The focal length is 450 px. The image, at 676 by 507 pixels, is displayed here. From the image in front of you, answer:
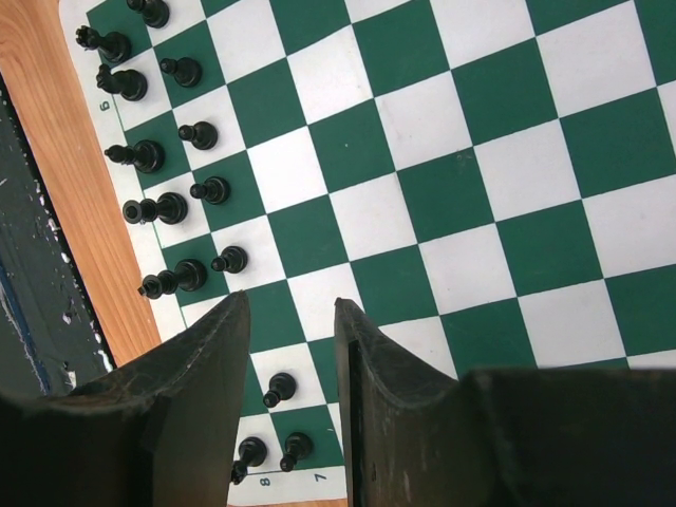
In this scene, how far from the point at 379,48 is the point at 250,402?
8.18 inches

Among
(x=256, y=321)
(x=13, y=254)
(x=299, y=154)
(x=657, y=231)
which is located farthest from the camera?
(x=13, y=254)

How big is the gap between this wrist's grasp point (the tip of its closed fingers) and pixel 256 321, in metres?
0.117

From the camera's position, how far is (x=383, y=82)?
0.726 ft

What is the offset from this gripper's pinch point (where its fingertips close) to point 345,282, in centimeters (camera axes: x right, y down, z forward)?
(2.0, -0.2, 9.3)

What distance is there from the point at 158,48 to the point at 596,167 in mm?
233

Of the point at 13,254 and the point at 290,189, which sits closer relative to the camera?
the point at 290,189

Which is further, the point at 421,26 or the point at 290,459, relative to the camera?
the point at 290,459

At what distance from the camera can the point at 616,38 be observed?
19.5 cm

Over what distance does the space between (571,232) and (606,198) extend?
0.020 meters

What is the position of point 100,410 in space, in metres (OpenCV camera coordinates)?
(-0.026, 0.017, 0.047)

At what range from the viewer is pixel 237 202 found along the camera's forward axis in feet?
0.824

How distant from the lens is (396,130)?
0.732ft

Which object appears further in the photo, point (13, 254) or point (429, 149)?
point (13, 254)

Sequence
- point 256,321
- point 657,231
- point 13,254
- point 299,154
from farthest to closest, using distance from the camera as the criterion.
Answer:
point 13,254, point 256,321, point 299,154, point 657,231

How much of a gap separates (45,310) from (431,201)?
27.0 cm

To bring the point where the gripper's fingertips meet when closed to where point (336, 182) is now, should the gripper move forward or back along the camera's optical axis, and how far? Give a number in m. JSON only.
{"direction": "forward", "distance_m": 0.086}

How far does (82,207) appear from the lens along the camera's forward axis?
28.2 cm

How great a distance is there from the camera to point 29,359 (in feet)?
1.019

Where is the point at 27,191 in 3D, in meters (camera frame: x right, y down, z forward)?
(-0.211, -0.042, 0.293)

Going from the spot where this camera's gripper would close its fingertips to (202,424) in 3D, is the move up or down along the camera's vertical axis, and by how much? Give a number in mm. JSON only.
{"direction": "down", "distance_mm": 17}

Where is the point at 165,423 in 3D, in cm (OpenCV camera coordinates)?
(-2.6, 2.6, 6.8)

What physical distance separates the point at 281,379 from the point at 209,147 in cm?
13.6

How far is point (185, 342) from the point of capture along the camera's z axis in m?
0.100

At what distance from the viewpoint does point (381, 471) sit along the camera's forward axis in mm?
65

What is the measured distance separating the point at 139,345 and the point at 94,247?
7.0 cm

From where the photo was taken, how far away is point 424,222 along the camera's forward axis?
226mm
